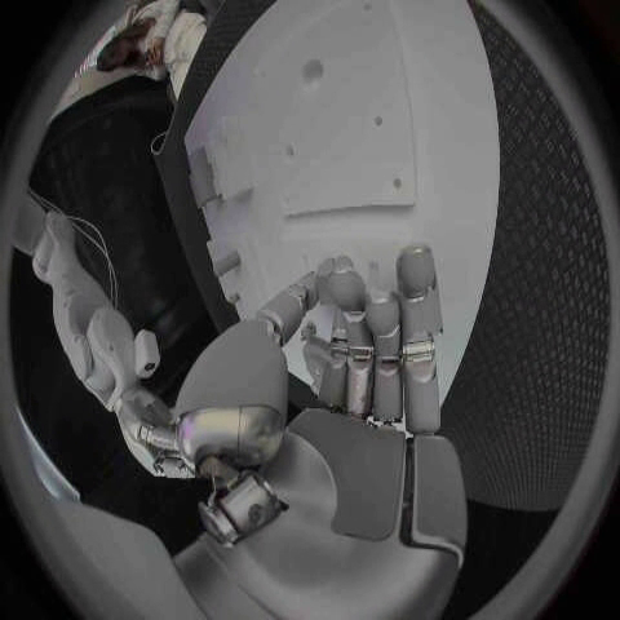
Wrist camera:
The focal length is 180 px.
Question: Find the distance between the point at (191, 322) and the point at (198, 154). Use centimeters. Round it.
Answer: 122 cm

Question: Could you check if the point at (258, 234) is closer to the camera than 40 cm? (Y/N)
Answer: Y

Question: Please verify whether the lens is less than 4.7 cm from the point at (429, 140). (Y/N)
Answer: N

